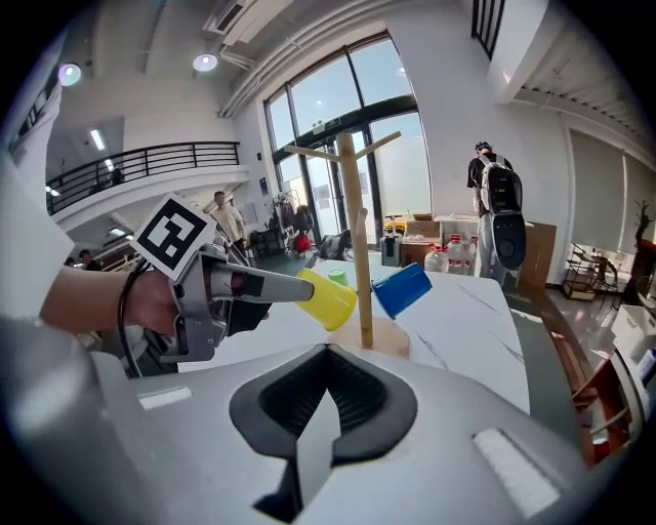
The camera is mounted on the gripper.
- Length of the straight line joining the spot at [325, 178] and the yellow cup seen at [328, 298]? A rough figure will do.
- Approximately 349 centimetres.
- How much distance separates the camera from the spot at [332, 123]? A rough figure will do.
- Approximately 241 centimetres.
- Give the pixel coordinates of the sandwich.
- Not in this picture.
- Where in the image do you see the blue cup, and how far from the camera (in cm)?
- [402, 290], 21 centimetres
